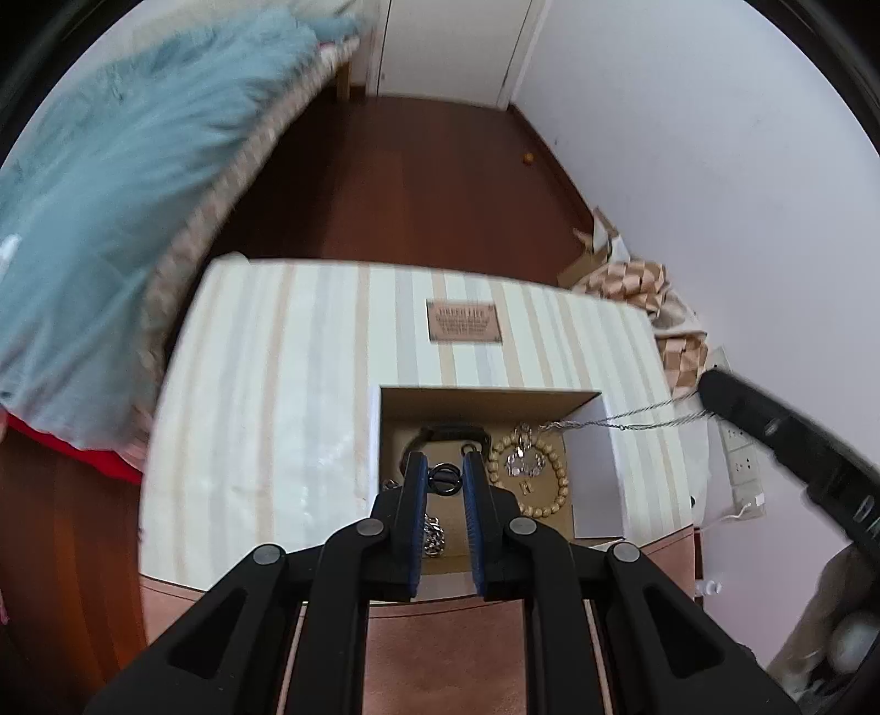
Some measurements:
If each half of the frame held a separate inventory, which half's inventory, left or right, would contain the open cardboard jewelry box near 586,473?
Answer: Right.
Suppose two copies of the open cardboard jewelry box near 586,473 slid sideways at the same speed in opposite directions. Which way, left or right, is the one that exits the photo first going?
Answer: Right.
